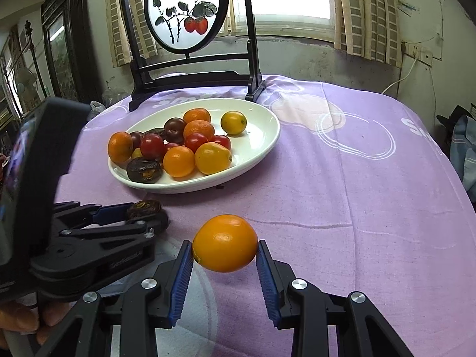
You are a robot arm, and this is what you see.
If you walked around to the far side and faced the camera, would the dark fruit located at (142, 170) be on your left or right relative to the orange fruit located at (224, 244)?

Right.

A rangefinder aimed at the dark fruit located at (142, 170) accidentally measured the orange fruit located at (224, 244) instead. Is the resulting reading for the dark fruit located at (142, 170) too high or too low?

Too low.

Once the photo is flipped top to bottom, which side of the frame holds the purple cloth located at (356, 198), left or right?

Right.

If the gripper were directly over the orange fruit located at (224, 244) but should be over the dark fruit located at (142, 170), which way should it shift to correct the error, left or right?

Left.

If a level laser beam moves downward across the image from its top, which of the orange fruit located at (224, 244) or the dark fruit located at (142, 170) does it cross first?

The dark fruit.

